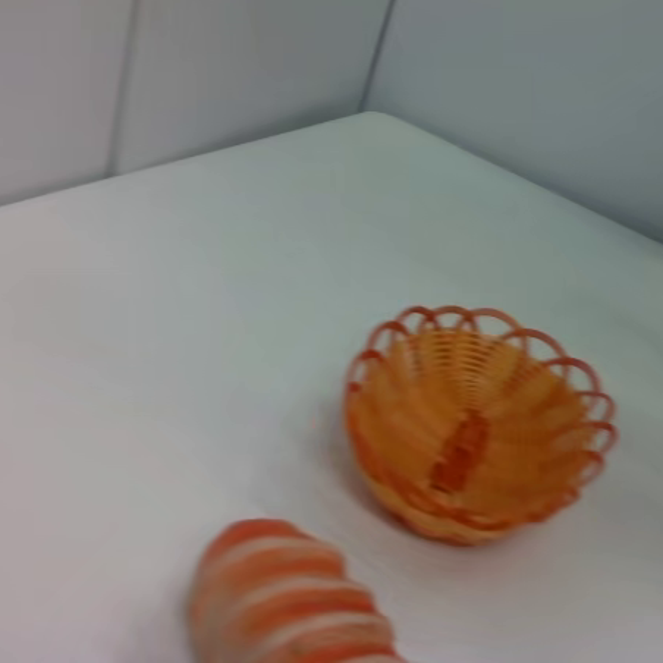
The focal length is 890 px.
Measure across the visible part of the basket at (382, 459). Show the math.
Actual span ≈ 12.7 cm
Opposite edges: (364, 347), (573, 502)
Span in pixels = √((573 - 364)² + (502 - 347)²) = 260 px
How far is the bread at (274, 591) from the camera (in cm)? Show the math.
Actual span ≈ 6.0 cm
Opposite edges: (189, 591), (367, 591)
Span in pixels = 367 - 189 = 178 px
Distance = focal length · actual span / span in pixels = 890 · 6.0 / 178 = 30.0 cm
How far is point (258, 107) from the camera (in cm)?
73.9
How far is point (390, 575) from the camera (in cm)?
37.5
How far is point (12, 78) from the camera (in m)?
0.489
